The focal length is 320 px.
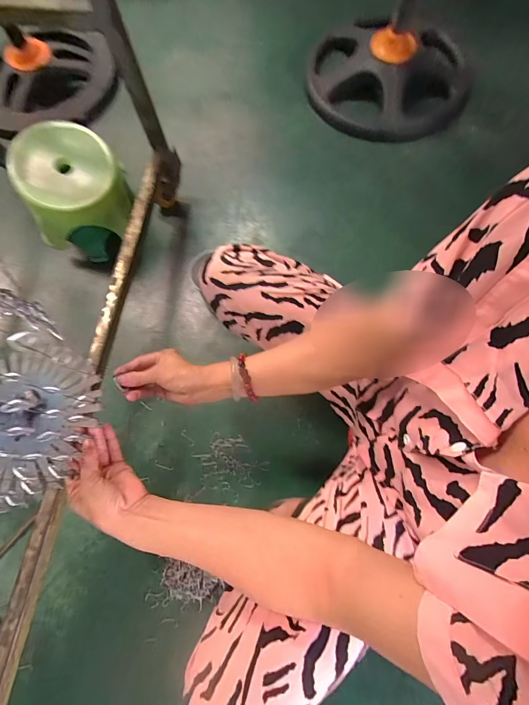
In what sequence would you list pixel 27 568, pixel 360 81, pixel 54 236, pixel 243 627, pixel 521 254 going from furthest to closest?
pixel 360 81 > pixel 54 236 > pixel 27 568 > pixel 243 627 > pixel 521 254

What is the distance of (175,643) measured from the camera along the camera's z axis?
62.8cm

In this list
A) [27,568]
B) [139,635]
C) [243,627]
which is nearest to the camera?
[243,627]

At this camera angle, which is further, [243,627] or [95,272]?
[95,272]

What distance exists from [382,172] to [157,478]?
3.548 ft

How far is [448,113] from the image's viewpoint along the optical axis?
3.316ft

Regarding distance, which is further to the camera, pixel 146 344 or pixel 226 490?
pixel 146 344

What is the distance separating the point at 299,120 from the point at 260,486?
1000mm

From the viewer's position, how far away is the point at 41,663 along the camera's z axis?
63.2 centimetres

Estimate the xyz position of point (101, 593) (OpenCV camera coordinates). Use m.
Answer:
(-0.335, 0.496, 0.664)

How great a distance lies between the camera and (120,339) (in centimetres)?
80.1

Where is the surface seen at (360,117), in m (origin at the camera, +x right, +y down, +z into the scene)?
(0.296, -0.727, 1.000)

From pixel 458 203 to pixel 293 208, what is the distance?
573mm

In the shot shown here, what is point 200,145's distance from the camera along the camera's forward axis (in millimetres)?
1010

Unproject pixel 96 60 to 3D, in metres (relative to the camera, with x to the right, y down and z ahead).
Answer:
(-0.510, -0.886, 0.980)

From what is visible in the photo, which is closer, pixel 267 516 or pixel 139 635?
pixel 267 516

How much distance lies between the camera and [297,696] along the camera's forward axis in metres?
0.306

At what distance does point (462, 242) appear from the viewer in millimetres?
256

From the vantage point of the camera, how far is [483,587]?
19.3 centimetres

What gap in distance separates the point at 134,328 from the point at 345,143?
81.4 centimetres

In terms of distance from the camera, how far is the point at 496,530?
212 mm

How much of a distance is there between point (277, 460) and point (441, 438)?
47.0 cm

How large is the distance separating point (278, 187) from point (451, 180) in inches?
22.20
